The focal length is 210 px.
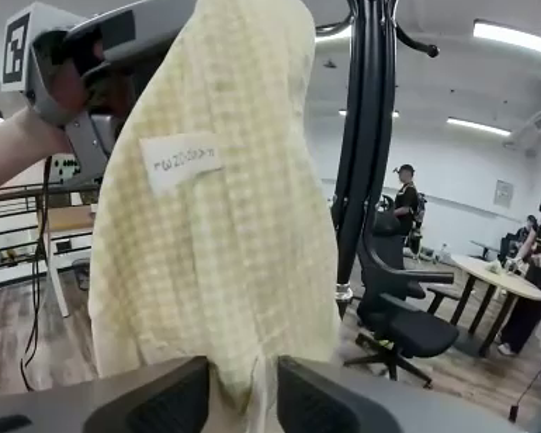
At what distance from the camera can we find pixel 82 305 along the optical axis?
1.34 m

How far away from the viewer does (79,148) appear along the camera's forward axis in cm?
13.1

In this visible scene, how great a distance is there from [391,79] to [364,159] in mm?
105

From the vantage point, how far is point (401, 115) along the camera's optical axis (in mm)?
4506

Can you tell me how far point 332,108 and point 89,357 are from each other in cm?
612.5

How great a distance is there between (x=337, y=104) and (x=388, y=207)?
3984mm

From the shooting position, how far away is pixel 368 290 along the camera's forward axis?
1251mm

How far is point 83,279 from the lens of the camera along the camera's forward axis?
65.92 inches

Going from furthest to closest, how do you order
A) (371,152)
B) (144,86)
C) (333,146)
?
(333,146), (371,152), (144,86)

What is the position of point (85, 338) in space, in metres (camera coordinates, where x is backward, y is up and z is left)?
(-1.013, -0.820, 1.315)

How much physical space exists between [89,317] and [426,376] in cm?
258.6

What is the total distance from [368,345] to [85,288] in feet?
8.88

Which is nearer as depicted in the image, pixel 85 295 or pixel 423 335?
pixel 423 335

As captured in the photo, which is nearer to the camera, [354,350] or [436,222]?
[354,350]

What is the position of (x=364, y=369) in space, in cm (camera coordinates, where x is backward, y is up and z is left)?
(-120.3, -102.6, -69.2)

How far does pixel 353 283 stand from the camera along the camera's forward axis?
263.4 cm

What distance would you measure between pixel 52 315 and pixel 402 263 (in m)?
2.86

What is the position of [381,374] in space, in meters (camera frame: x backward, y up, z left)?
(-1.153, -1.048, -0.808)

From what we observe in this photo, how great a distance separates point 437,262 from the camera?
4381 millimetres

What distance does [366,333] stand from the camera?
1.59 meters

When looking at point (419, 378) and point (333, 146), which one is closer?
point (419, 378)

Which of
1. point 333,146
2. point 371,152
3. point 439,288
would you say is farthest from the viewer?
point 333,146

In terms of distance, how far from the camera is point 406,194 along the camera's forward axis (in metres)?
2.68
